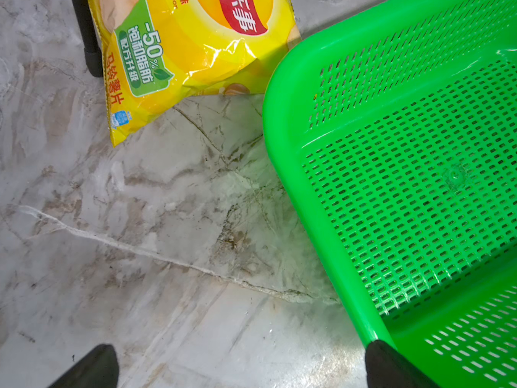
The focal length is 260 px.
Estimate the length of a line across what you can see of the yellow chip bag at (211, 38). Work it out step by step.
Physical span ≈ 16.4 cm
Edges: (103, 57), (295, 24)
Span in the image = √((295 − 103)² + (57 − 24)²) = 195 px
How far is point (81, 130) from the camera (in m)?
0.264
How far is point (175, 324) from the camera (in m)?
0.233
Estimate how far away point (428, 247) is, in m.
0.247
